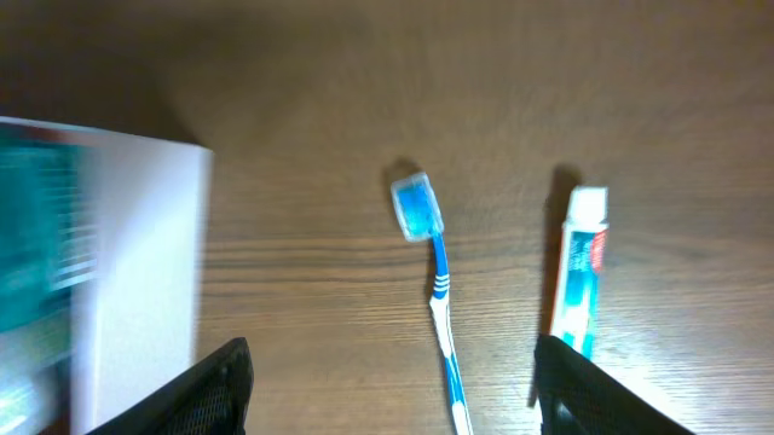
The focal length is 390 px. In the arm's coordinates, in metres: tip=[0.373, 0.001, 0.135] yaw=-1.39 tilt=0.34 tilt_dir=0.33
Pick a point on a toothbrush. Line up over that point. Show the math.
Toothbrush: pixel (417, 210)
Going straight down, the gripper lands at: (397, 250)
Error right in the picture ≈ 0.012 m
Error up in the picture ≈ 0.025 m
Picture right, in the arm's axes = (cos(yaw), sin(yaw)) = (cos(-1.39), sin(-1.39)) = (0.180, -0.984)
Picture up, in the arm's axes = (-sin(yaw), cos(yaw)) = (0.984, 0.180)
Move = error right * picture right + error up * picture up = 0.012 * (0.180, -0.984) + 0.025 * (0.984, 0.180) = (0.027, -0.007) m
Target = tip + move = (0.373, 0.001) + (0.027, -0.007) = (0.400, -0.006) m
Distance to move = sqrt(0.027^2 + (-0.007)^2) = 0.028 m
Already lined up (within 0.02 m)? 0.028 >= 0.02, so no
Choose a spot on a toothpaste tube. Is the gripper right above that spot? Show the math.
Toothpaste tube: pixel (573, 319)
Going straight down, the gripper lands at: (397, 250)
Error right in the picture ≈ 0.100 m
Error up in the picture ≈ -0.036 m
Picture right, in the arm's axes = (cos(yaw), sin(yaw)) = (cos(-1.39), sin(-1.39)) = (0.180, -0.984)
Picture up, in the arm's axes = (-sin(yaw), cos(yaw)) = (0.984, 0.180)
Move = error right * picture right + error up * picture up = 0.100 * (0.180, -0.984) + (-0.036) * (0.984, 0.180) = (-0.017, -0.105) m
Target = tip + move = (0.373, 0.001) + (-0.017, -0.105) = (0.356, -0.104) m
Distance to move = sqrt((-0.017)^2 + (-0.105)^2) = 0.106 m
Lined up (within 0.02 m)? 0.106 >= 0.02, so no
